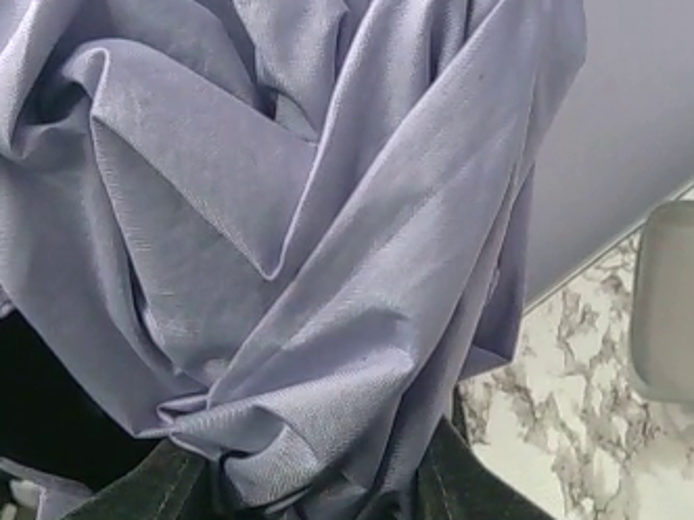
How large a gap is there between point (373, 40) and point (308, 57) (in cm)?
1.0

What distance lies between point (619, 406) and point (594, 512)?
8.7 cm

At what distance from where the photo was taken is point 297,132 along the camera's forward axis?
0.392 ft

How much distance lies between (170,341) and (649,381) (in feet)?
1.657

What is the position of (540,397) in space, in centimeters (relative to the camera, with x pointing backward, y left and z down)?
(-69.0, -16.4, 11.7)

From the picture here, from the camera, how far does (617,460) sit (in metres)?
0.589

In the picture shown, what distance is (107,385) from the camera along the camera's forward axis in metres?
0.118

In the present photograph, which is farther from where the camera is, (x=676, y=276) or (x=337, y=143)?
(x=676, y=276)

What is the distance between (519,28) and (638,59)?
2.111 feet

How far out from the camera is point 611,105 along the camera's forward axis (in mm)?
718

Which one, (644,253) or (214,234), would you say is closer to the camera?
(214,234)

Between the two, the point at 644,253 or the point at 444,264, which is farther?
the point at 644,253

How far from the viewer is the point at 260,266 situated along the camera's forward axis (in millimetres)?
109

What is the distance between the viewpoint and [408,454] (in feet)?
0.353

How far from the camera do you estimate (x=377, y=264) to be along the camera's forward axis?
107mm

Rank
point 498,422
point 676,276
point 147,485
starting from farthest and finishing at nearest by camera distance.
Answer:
point 498,422 → point 676,276 → point 147,485

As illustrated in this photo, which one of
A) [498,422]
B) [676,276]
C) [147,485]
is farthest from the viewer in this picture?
[498,422]

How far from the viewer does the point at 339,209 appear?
111mm

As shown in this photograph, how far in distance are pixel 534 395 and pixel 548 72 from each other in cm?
61.8

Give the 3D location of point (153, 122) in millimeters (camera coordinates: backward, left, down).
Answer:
(-110, 26, -18)

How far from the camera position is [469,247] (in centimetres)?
10.6

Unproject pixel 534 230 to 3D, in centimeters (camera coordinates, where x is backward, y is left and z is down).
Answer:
(-78.5, -17.9, -2.7)
